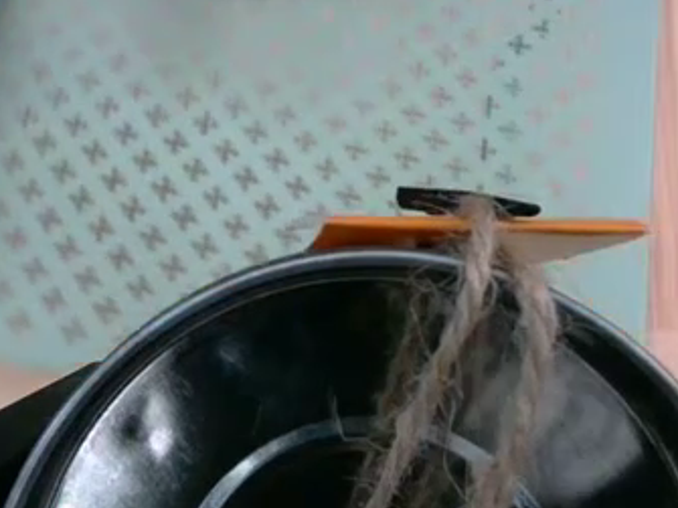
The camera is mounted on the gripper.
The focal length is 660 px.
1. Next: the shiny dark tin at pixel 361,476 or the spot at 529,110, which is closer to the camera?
shiny dark tin at pixel 361,476
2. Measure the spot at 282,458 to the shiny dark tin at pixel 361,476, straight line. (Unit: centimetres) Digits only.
0.9
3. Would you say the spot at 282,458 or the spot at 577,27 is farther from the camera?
spot at 577,27
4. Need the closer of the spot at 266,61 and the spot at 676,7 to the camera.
spot at 266,61
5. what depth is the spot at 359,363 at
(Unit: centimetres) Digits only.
7.5
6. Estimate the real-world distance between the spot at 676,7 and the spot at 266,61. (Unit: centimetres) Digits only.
31.2
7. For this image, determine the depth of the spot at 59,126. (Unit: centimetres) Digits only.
20.1
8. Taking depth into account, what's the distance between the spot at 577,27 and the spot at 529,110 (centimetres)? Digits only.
3.9
